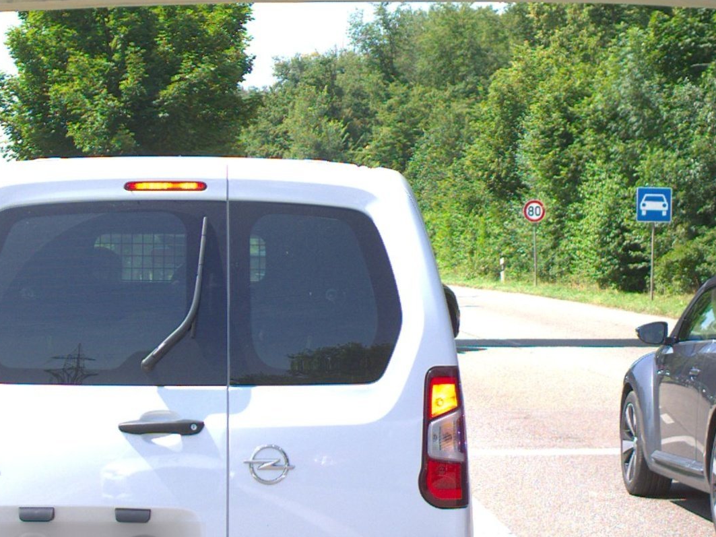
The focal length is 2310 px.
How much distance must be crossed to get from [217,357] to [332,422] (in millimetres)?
379

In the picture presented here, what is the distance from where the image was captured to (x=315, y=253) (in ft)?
27.0

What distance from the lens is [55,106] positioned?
48466mm

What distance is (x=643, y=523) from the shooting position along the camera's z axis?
13.2 metres

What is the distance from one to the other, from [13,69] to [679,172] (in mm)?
18502

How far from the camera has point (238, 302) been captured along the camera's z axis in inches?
261

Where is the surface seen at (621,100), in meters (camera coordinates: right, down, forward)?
(6.77, -4.31, 59.86)

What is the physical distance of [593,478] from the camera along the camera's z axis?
15753 millimetres

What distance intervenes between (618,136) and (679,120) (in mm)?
4440

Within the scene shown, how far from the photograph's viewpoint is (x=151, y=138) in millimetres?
47231

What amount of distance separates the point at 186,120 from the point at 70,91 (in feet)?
8.24

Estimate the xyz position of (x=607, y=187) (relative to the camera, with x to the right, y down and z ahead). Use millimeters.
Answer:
(7367, -2379, 68762)

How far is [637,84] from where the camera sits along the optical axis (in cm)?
6044

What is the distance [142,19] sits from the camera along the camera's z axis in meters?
47.8

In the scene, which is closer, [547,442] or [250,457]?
[250,457]

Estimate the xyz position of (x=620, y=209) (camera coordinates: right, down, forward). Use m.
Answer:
(7.53, -1.68, 66.79)

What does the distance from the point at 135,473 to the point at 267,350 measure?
516 mm

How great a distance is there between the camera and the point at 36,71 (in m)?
49.5

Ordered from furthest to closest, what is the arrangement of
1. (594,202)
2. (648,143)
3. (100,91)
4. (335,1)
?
(594,202) > (648,143) > (100,91) > (335,1)

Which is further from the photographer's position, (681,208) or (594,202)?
(594,202)

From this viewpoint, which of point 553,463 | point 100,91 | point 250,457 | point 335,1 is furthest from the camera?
point 100,91

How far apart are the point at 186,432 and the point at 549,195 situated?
226ft

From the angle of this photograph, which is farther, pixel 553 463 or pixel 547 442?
pixel 547 442
